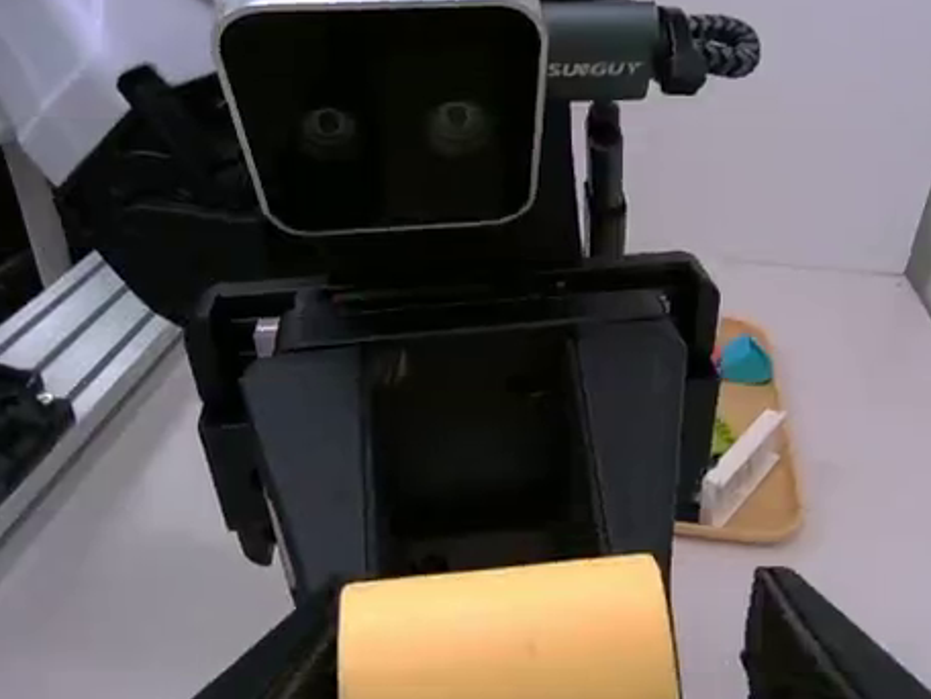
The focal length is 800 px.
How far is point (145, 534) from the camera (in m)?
0.496
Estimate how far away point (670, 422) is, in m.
0.128
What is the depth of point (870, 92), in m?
0.762
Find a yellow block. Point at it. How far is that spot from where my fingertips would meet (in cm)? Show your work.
Where the fingertips would meet: pixel (565, 616), depth ≈ 9.5 cm
Yellow block: pixel (501, 685), depth ≈ 7.6 cm
Forward = object depth - fingertip depth = 7.6 - 9.5 = -1.9 cm
Right of the fingertips ≈ -0.6 cm
Down from the fingertips ≈ 0.0 cm
Straight-line distance = sqrt(forward^2 + right^2 + down^2) = sqrt((-1.9)^2 + (-0.6)^2 + 0.0^2) = 2.0 cm
